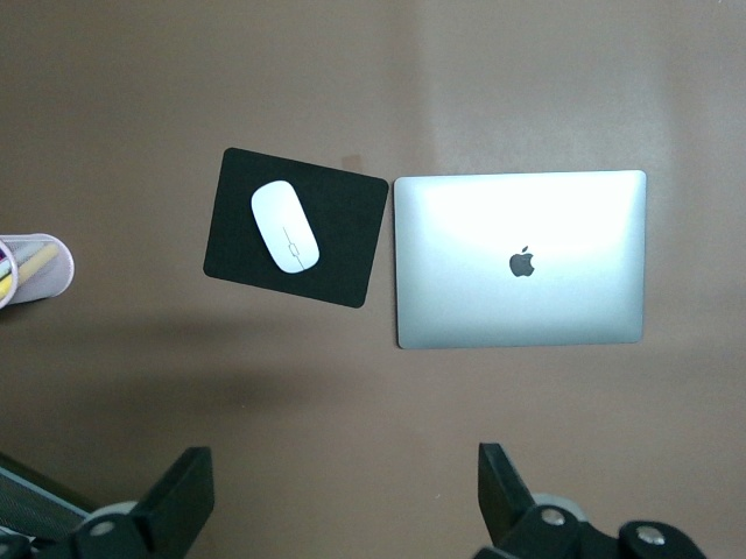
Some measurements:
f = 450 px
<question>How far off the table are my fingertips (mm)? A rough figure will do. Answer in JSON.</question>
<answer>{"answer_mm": 400}</answer>
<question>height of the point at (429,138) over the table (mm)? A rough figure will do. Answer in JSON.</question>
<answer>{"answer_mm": 0}</answer>
